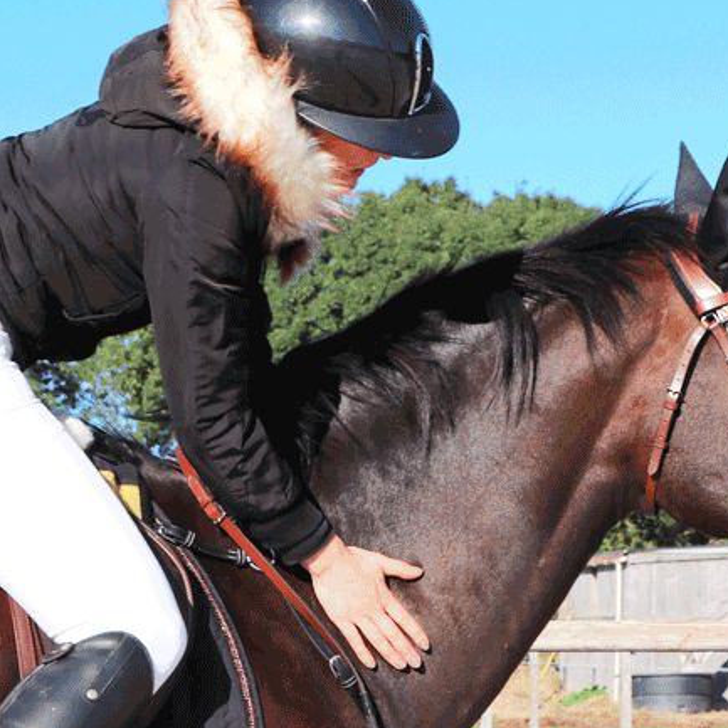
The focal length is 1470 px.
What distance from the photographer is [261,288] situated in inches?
114

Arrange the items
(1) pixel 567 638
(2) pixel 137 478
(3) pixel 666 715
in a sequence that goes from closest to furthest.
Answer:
(2) pixel 137 478 → (1) pixel 567 638 → (3) pixel 666 715

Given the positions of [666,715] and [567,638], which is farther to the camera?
[666,715]

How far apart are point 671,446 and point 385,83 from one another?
0.98 metres

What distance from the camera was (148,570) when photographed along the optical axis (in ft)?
8.33

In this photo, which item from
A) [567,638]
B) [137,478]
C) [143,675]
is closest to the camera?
[143,675]

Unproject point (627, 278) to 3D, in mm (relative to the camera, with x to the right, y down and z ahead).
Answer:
(573, -186, 3191)

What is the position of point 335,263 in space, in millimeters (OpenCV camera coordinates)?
(-610, -2171, 32144)

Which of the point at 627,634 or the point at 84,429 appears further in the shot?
the point at 627,634

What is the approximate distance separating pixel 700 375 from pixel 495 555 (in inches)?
22.9

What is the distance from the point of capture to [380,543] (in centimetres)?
302

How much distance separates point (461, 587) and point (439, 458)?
0.28m

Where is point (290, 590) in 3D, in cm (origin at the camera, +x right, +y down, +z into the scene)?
(-15, 44, 286)

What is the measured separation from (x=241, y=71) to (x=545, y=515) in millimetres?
1112

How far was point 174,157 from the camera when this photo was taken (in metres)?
2.67

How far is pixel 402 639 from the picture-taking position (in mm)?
2884

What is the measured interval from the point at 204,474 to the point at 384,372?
55cm

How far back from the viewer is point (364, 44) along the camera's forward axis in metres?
2.79

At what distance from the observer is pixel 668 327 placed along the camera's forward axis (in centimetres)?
315

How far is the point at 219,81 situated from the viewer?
266 centimetres

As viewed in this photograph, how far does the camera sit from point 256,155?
2.64 metres

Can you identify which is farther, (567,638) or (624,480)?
(567,638)

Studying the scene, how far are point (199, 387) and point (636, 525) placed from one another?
121ft
